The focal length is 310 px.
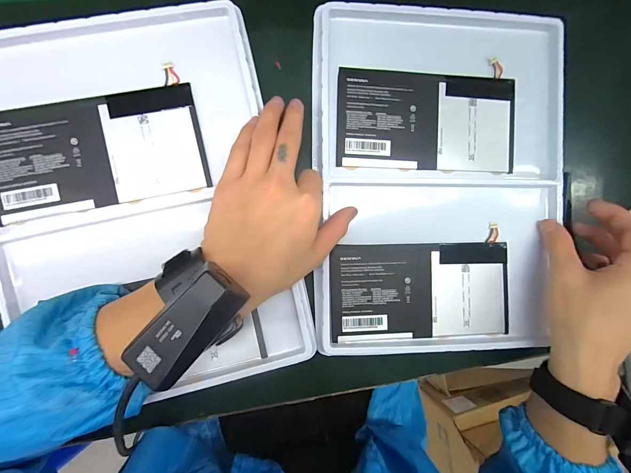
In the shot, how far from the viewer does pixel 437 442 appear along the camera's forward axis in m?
0.791

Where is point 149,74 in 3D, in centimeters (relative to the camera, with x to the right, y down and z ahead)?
(-14.2, -13.9, 26.1)

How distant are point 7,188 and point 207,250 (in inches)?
7.24

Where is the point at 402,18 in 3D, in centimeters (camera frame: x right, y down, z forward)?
(8.0, -20.1, 28.3)

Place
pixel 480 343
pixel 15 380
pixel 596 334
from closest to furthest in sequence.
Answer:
pixel 15 380, pixel 596 334, pixel 480 343

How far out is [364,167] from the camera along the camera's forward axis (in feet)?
0.954

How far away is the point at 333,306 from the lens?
287 mm

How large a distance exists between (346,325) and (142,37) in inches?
12.13

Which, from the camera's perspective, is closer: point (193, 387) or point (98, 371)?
point (98, 371)

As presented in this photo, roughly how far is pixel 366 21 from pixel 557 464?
41.8 cm

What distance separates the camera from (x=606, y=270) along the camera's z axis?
248 mm

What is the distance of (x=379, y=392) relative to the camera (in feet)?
1.260

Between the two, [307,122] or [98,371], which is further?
[307,122]

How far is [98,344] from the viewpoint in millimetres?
196

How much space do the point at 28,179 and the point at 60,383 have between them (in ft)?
0.568

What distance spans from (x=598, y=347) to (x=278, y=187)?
278mm

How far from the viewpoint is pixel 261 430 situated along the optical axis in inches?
13.25

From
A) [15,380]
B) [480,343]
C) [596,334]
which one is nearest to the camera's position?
[15,380]

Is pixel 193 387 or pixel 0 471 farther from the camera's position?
pixel 193 387

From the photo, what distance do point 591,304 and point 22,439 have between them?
1.315ft

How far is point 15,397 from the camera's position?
17.3 cm

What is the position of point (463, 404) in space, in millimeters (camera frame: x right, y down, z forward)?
(363, 411, 747)

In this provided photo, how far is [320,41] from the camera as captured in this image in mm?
279
